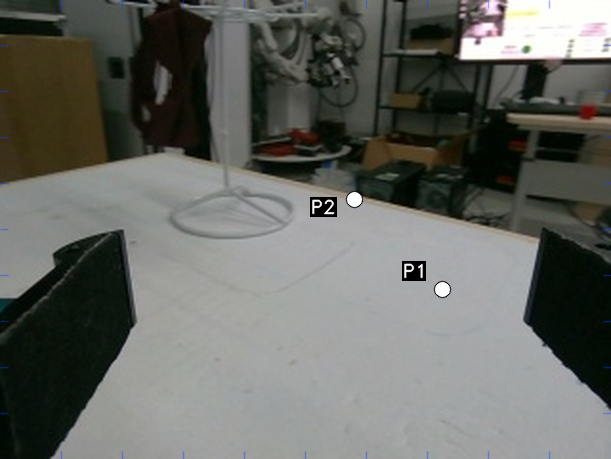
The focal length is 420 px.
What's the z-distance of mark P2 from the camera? From the lens, mark P2 is about 0.52 metres away.
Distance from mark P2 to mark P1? Measured in 3D, the distance from mark P1 to mark P2 is 0.21 metres.
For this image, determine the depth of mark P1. Relative to the camera, mark P1 sits at a depth of 0.32 metres.
